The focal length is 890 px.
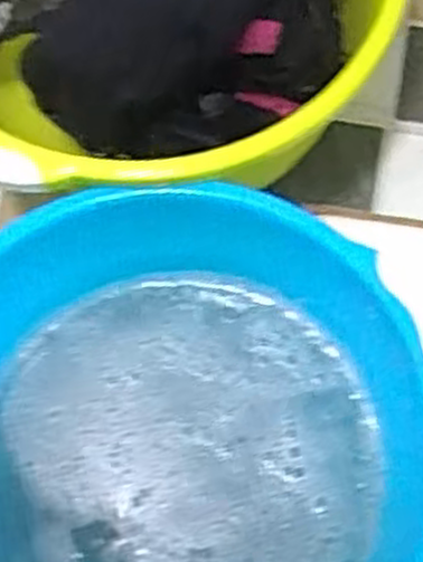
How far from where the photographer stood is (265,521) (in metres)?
0.579

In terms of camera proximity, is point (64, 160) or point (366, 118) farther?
point (366, 118)

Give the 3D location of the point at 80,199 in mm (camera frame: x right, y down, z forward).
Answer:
(-82, -51, 573)

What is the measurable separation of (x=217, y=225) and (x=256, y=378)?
0.111 m

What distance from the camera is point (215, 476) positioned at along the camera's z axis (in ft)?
1.944

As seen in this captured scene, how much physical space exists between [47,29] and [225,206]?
0.207 m

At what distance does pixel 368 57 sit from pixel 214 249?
16.5 centimetres

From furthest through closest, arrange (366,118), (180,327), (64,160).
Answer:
(366,118) > (180,327) > (64,160)

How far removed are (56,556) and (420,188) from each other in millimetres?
391

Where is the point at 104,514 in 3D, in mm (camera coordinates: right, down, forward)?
(-68, 151, 576)

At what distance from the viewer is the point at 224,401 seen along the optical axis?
61.1 centimetres

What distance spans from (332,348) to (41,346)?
0.204 metres

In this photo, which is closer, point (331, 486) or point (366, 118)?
point (331, 486)

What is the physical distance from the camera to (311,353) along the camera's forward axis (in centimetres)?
61.9

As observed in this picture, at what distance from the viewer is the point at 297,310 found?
0.640m

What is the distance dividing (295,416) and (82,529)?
0.519ft

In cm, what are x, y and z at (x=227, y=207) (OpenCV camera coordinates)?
(1.1, -4.7, 57.2)

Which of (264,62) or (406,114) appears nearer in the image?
(264,62)

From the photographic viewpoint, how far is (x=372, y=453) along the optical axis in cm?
59.1

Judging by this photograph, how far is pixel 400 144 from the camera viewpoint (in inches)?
28.72

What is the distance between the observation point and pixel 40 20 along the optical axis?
67.8cm

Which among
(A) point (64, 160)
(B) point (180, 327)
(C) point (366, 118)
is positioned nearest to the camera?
(A) point (64, 160)

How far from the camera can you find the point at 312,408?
60.6 centimetres
